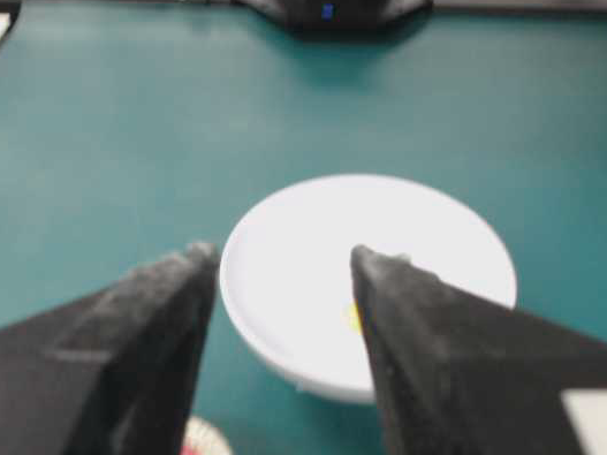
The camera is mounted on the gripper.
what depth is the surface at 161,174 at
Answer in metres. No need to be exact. 0.57 metres.
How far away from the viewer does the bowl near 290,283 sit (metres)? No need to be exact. 0.44 metres.
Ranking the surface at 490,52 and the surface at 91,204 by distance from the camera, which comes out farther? The surface at 490,52.
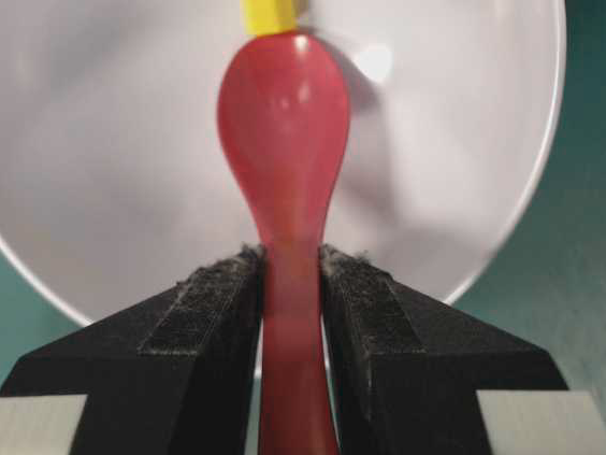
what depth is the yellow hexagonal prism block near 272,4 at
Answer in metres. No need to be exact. 0.20 metres.
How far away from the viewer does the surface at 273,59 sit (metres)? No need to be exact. 0.19 metres.
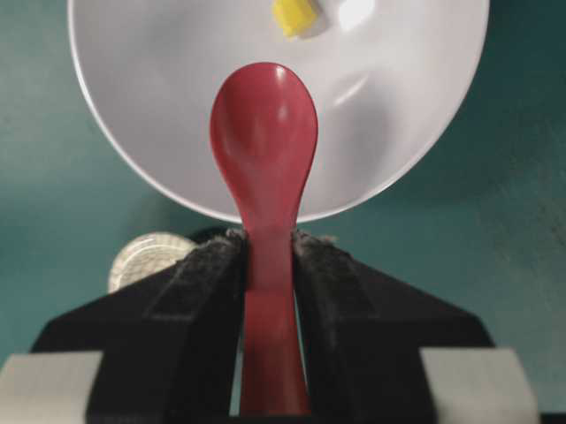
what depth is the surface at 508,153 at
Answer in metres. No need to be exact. 0.25 metres.
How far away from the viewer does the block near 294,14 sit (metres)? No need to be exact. 0.24 metres.
